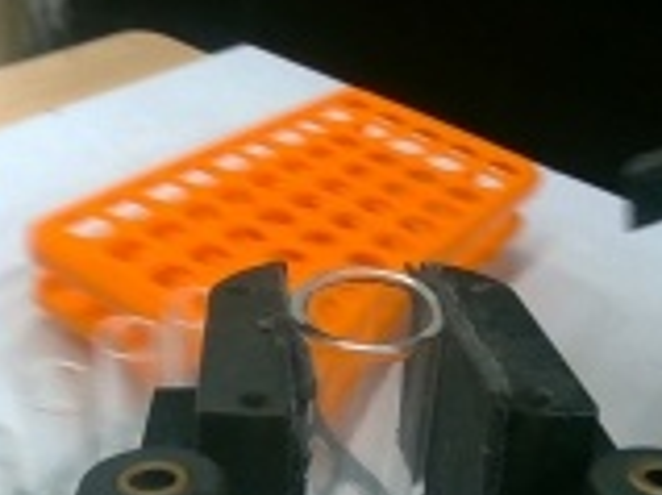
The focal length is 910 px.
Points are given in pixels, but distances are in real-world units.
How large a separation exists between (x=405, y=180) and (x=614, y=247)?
15.1 centimetres

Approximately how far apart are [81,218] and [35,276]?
2.31 inches

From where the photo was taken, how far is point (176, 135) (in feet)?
1.779

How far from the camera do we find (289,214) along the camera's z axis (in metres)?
0.389

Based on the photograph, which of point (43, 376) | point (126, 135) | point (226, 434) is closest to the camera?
point (226, 434)

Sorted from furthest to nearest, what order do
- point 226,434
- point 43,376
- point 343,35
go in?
point 343,35 → point 43,376 → point 226,434

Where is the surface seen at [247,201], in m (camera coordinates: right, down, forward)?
(-0.037, -0.020, 0.398)

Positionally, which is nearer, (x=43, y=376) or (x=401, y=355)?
(x=401, y=355)

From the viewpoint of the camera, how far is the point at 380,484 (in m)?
0.092

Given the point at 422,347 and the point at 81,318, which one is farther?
the point at 81,318

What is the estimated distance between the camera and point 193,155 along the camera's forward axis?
0.417 metres

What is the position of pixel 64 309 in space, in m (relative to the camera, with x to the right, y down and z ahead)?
(-0.106, 0.025, 0.351)

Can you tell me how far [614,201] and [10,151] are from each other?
0.356 meters

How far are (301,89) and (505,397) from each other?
1.857 ft

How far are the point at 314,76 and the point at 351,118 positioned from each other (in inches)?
6.85

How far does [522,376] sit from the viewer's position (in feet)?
0.274

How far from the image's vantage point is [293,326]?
93 millimetres

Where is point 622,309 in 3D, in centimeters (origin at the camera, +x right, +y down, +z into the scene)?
(14.6, 3.2, 46.6)

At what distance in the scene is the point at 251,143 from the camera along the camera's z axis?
1.449 feet

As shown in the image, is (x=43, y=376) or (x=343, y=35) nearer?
(x=43, y=376)

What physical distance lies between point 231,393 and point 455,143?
0.414 metres

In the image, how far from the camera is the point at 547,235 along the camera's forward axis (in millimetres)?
517

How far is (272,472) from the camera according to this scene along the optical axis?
3.07 inches
